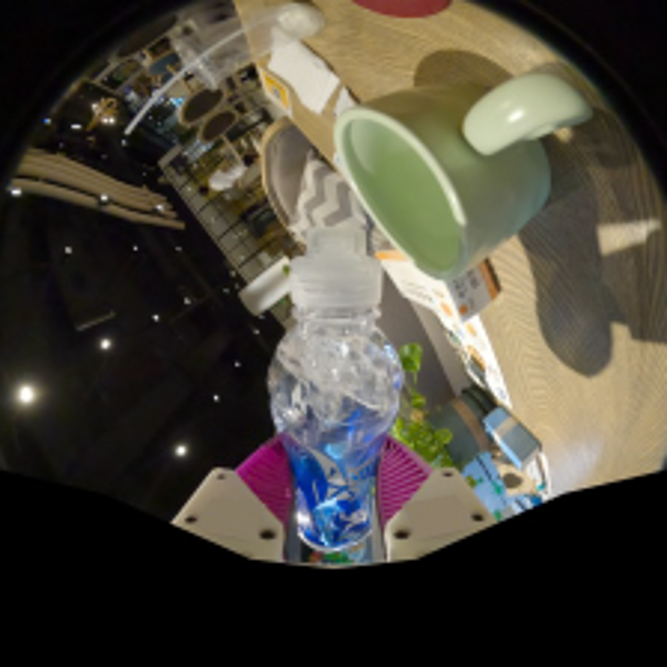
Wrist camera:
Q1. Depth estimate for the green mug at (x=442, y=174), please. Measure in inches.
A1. 2.6 in

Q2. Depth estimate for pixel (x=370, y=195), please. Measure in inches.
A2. 5.7 in

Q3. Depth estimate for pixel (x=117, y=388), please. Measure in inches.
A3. 77.8 in

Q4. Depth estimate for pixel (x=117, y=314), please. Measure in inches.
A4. 96.2 in

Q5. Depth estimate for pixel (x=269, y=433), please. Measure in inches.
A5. 123.7 in

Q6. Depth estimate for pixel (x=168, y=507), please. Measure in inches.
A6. 67.0 in

